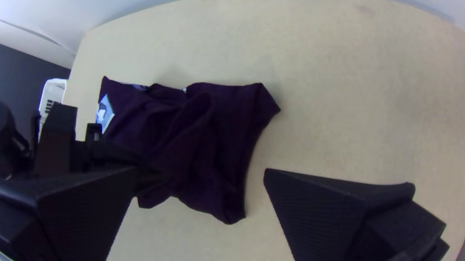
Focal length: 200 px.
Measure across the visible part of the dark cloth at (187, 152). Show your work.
Actual size ≈ 18.9 cm
Edges: (186, 204), (190, 86)
Size in pixels = √((190 - 186)² + (204 - 86)²) = 118 px
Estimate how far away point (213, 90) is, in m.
0.304
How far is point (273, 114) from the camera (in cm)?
26.1
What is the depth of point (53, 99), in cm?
91.6
